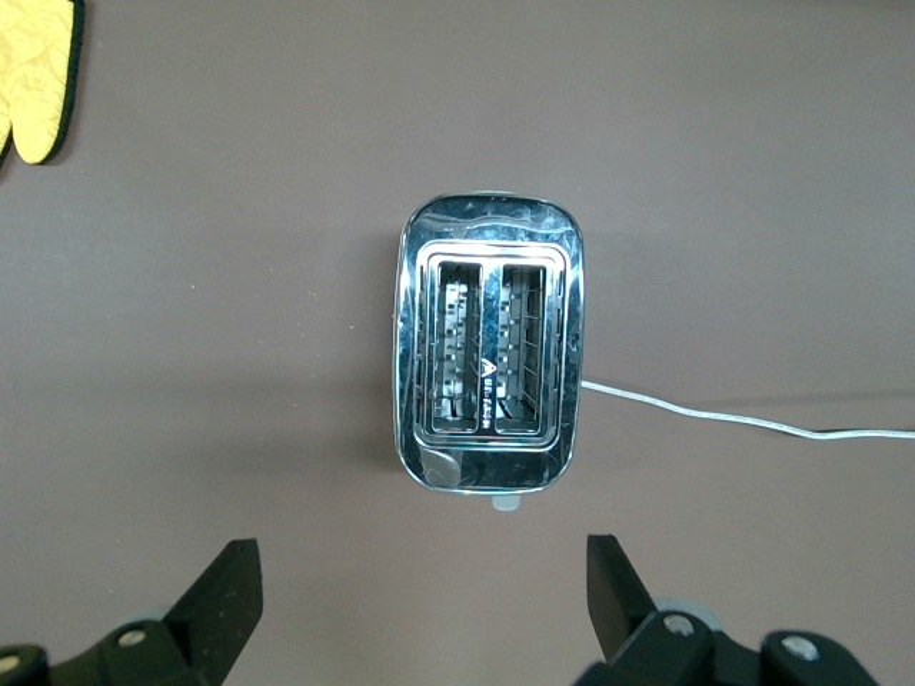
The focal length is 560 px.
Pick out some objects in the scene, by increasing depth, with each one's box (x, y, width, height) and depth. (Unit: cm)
1. silver toaster: [393, 193, 190, 303], 44.6 cm
2. yellow oven mitt: [0, 0, 84, 164], 57.3 cm

